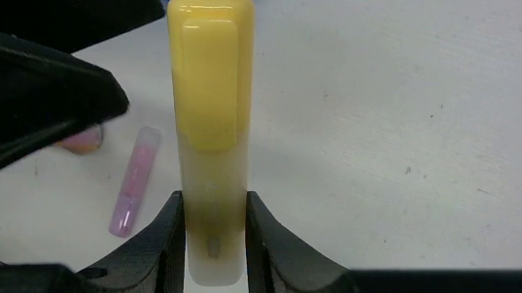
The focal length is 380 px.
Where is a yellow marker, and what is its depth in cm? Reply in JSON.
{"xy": [209, 20], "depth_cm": 9.7}
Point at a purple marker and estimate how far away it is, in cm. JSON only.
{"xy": [149, 137], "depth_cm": 41.1}
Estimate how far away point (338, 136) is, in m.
0.366
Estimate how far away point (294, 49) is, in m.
0.384
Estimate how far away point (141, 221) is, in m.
0.409
